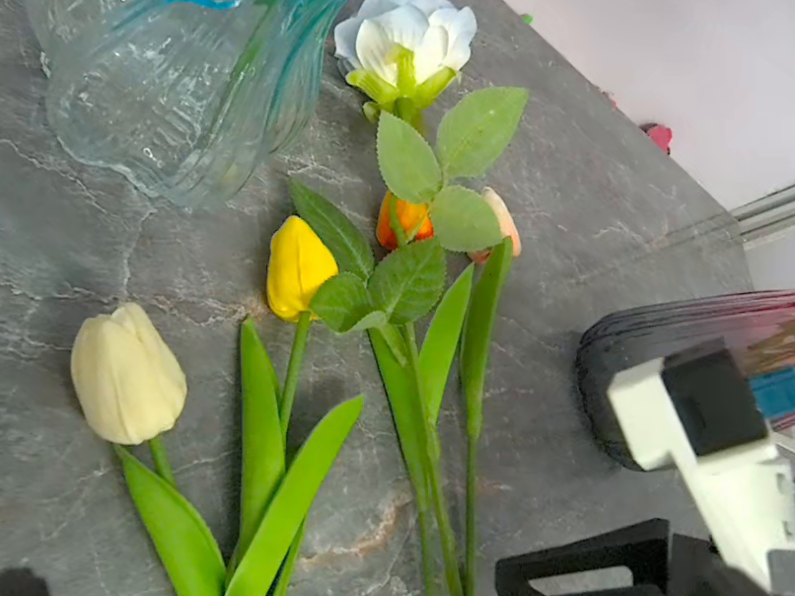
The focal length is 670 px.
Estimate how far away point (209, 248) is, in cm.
30.1
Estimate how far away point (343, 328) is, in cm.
30.9
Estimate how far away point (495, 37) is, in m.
0.572
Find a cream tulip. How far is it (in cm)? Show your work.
Position in the image: (128, 389)
Endpoints: (100, 315), (153, 439)
Apparent size = sqrt((153 - 100)^2 + (439 - 315)^2) = 135 px
Real size: about 4.4 cm
Distance = focal length * real size / apparent size = 670 * 4.4 / 135 = 21.8 cm
